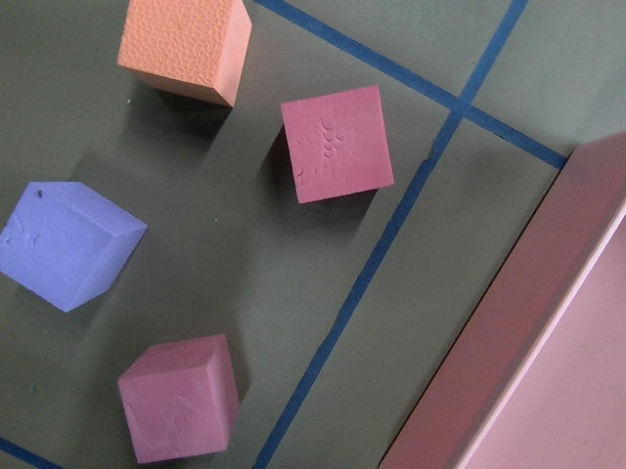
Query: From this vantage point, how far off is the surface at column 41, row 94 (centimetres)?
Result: 33.2 centimetres.
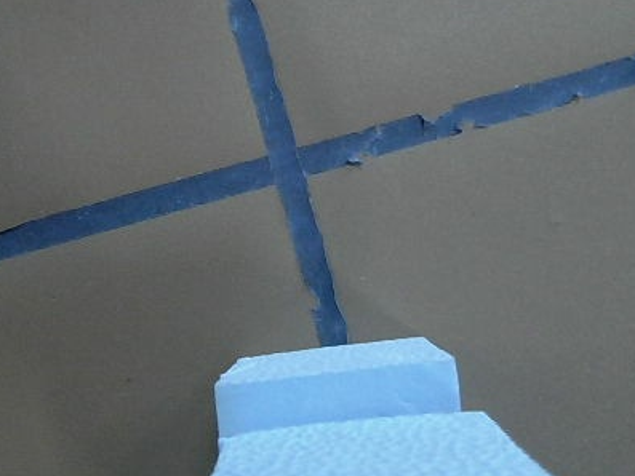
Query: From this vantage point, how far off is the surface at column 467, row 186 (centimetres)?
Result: 23.9 centimetres.
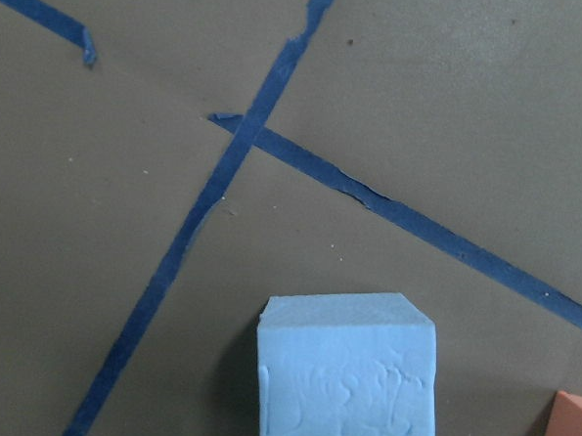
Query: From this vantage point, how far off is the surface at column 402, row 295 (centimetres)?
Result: 20.1 centimetres.
